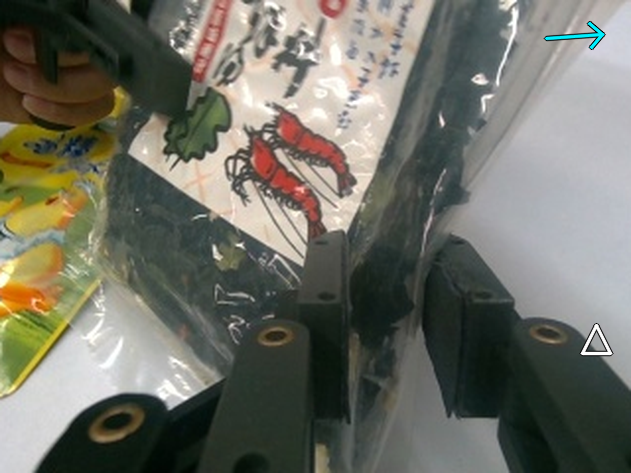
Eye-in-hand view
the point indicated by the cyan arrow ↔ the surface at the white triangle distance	23 centimeters
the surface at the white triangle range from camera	14 centimeters
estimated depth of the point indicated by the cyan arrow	26 centimeters
